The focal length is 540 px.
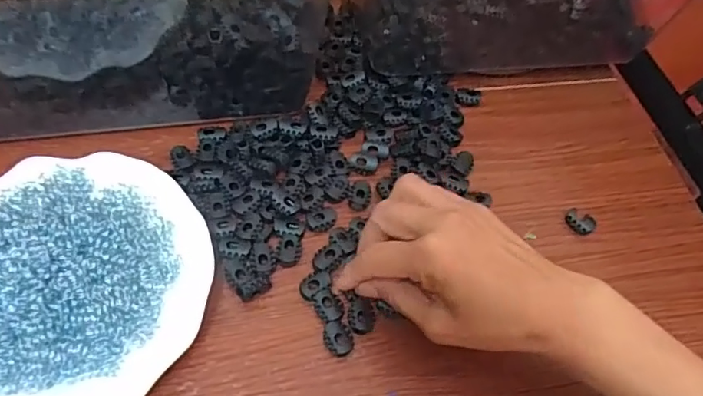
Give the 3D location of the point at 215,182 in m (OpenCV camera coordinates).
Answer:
(-0.100, -0.012, 0.395)

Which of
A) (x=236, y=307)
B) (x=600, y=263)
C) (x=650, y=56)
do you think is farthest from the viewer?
(x=650, y=56)

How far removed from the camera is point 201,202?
0.385 m

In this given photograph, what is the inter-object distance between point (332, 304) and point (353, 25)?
0.275 metres

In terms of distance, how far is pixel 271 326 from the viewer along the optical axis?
35.7 cm

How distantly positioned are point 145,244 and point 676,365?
31.4 cm

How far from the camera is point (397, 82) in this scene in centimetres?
45.7

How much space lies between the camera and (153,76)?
38.3 cm

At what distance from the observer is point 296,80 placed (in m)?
0.427

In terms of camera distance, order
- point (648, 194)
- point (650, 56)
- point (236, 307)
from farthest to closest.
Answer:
point (650, 56)
point (648, 194)
point (236, 307)

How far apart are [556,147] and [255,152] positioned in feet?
0.830

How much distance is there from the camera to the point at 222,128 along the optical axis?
1.392ft

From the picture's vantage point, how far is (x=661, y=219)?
427 mm

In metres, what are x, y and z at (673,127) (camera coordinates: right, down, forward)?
(0.320, -0.070, 0.534)

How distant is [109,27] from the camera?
43.7cm

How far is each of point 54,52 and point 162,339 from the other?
250 mm

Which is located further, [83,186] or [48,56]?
[48,56]

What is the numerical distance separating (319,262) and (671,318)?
258 mm

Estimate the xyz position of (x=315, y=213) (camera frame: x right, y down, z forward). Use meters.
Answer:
(-0.027, 0.011, 0.391)

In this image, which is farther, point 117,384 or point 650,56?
point 650,56

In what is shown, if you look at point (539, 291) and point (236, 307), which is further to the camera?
point (236, 307)

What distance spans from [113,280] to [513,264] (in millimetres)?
237

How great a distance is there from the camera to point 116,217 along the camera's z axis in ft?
1.151
